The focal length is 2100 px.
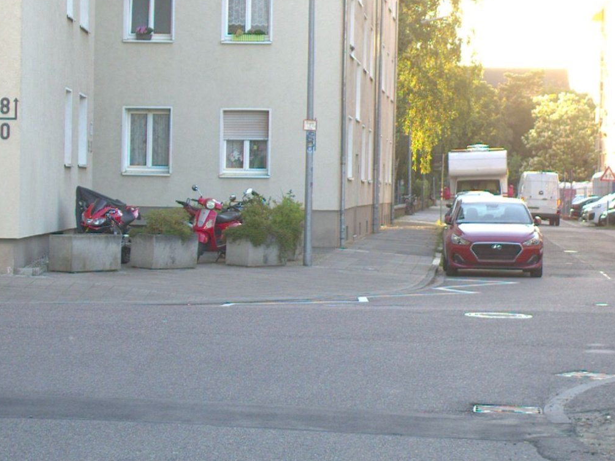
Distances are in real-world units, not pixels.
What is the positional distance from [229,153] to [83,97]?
10.7 meters

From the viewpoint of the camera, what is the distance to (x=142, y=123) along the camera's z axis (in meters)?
49.1

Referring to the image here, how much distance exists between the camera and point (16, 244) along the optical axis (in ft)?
106

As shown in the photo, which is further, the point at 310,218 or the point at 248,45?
the point at 248,45

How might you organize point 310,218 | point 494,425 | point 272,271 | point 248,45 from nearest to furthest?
point 494,425, point 272,271, point 310,218, point 248,45

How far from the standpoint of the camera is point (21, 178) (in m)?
32.3

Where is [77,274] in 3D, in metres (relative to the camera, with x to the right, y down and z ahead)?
(-3.66, 0.69, 33.39)

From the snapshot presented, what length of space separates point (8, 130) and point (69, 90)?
4041 mm

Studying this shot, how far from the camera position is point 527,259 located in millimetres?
38186

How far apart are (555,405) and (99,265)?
18133 mm

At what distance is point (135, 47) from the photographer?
161 ft

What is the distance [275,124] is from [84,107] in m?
9.99

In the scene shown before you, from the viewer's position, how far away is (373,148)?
54.2m

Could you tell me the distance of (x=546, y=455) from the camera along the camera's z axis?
13.4m

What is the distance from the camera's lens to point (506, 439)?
553 inches

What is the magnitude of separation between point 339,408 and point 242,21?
1346 inches

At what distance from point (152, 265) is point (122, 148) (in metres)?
14.0

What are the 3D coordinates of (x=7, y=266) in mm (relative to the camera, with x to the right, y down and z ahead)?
(-4641, 557, 32450)

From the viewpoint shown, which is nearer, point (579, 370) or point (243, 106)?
point (579, 370)

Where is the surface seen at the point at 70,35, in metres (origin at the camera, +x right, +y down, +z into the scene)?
(-4.08, -3.32, 36.05)

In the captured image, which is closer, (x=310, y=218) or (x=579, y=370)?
(x=579, y=370)

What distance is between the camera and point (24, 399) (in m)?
14.9

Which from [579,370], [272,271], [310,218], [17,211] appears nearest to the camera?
[579,370]
